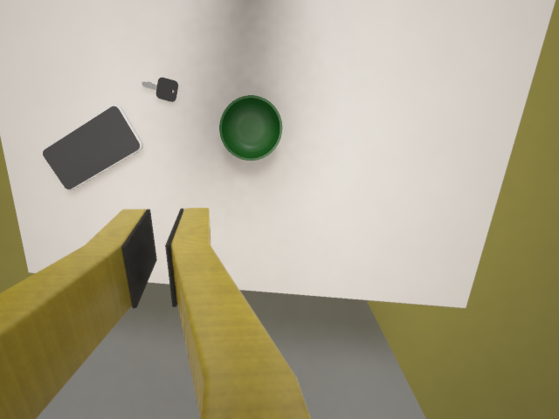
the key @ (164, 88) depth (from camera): 37.4 centimetres
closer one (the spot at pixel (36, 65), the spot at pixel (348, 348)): the spot at pixel (36, 65)
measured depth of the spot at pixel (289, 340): 74.1 centimetres
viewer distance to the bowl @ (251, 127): 39.2 centimetres
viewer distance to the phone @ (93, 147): 38.9 centimetres
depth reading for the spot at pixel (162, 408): 53.1 centimetres
